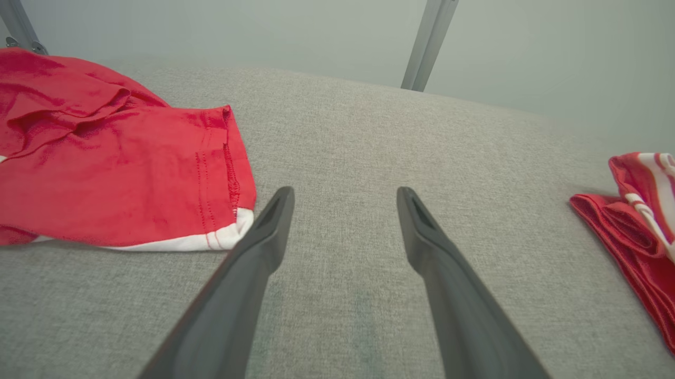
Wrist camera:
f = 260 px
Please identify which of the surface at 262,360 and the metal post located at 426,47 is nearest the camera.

The surface at 262,360 sits closer.

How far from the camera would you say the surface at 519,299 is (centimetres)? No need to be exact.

15 cm, roughly.

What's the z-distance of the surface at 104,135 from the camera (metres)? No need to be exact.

Somewhere near 0.20 m.

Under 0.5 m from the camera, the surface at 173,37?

No.

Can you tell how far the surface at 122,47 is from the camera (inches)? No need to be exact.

That's 25 in.

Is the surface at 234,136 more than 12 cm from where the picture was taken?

Yes.

